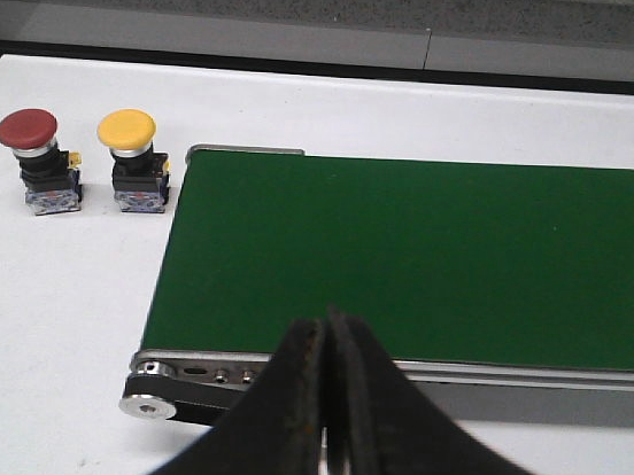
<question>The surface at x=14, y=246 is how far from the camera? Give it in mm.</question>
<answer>Depth: 410 mm.</answer>
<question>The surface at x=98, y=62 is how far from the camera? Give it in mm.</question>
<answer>Depth: 552 mm.</answer>
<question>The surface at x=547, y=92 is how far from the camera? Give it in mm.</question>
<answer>Depth: 548 mm.</answer>
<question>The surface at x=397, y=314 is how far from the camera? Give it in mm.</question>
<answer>Depth: 310 mm.</answer>
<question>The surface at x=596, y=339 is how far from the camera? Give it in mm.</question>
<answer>Depth: 304 mm.</answer>
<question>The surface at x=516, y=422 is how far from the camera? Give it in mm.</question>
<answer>Depth: 343 mm.</answer>
